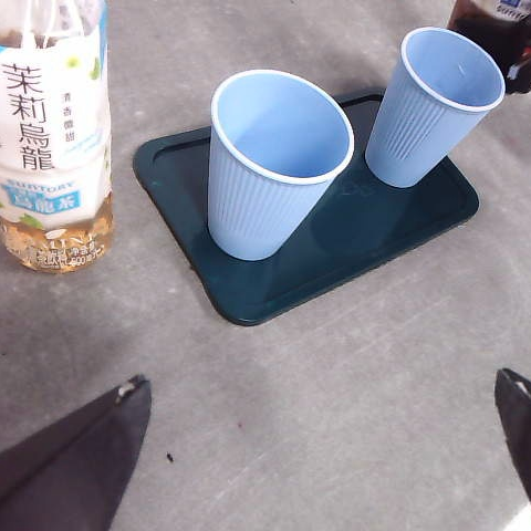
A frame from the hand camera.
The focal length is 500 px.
> With respect to the dark tray seen at (364, 221), where is the bottle seen at (34, 65) in depth from the camera: closer or farther?
1: farther
2: closer
2
> Pick left or right: which side of the hand is the bottle seen at (34, 65) on in the photo?
1: right
2: left
2
> right or left: where does the bottle seen at (34, 65) have to go to get to the dark tray seen at (364, 221)?
1: right
2: left
1
